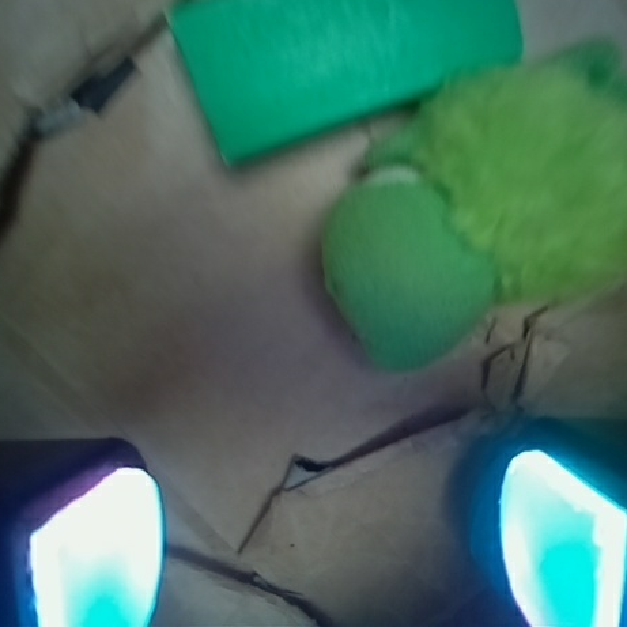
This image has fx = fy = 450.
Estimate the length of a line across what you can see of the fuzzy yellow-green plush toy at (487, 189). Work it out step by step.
Real size: about 4.0 cm
Endpoints: (444, 89), (536, 300)
Size in pixels = sqrt((536 - 444)^2 + (300 - 89)^2) = 230 px
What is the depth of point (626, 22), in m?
0.091
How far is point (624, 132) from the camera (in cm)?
6.5
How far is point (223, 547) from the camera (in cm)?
11.6
